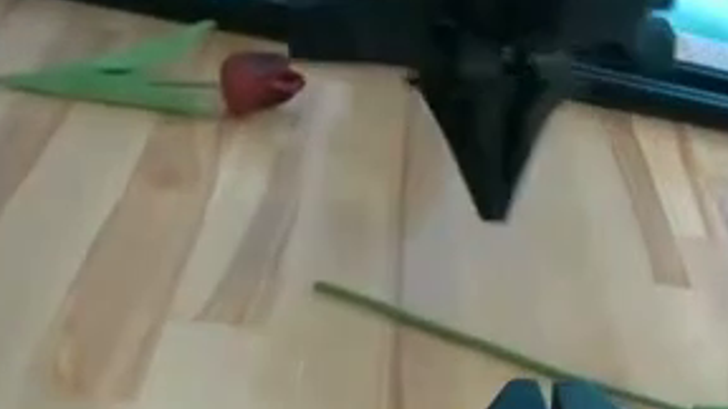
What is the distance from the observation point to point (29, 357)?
337mm

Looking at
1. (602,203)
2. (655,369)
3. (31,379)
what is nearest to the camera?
(31,379)

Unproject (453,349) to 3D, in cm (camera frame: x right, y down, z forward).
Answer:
(4.1, 6.7, 37.2)

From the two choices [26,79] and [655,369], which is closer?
[655,369]

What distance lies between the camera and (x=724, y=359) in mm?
391

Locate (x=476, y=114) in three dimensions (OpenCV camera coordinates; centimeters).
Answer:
(5.1, -4.0, 37.3)

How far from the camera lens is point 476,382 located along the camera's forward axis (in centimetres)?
35.6

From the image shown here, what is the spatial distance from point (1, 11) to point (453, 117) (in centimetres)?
33.0

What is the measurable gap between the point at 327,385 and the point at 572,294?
145 mm

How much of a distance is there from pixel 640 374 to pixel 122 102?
32.2 cm

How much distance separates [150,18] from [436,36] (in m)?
0.295

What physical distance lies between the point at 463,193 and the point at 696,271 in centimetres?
14.1

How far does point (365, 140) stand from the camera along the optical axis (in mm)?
506

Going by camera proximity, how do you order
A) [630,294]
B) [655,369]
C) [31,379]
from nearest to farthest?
[31,379], [655,369], [630,294]

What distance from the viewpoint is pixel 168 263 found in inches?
15.45

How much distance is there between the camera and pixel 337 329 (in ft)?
1.218

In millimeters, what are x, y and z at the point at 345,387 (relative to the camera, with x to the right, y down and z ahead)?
(-7, 77, 345)

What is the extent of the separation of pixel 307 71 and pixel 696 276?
28.3 centimetres

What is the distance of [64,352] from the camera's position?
34.0 cm

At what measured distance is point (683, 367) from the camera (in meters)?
0.381

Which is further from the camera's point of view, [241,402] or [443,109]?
[443,109]

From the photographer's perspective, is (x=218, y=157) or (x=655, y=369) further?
(x=218, y=157)

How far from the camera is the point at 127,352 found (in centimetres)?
34.6
